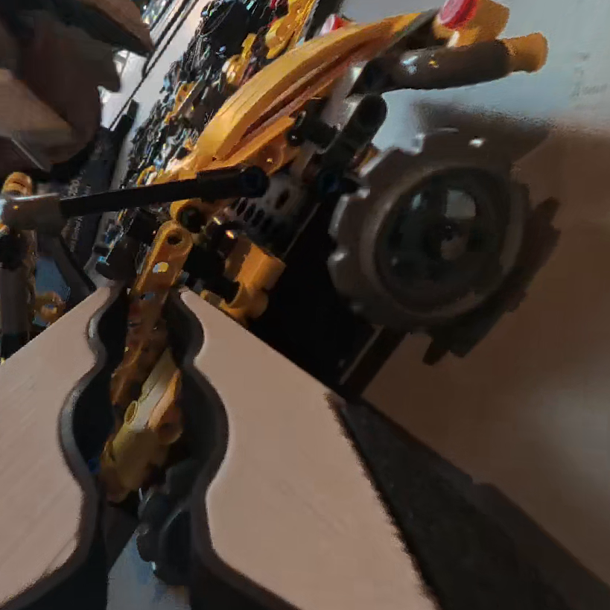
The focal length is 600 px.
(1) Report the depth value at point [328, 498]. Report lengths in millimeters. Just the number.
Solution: 82
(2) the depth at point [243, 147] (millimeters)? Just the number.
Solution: 157
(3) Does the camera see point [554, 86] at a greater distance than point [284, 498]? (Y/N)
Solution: Y
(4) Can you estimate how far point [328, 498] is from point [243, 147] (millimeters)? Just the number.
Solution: 102
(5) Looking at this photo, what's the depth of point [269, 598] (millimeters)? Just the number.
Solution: 66
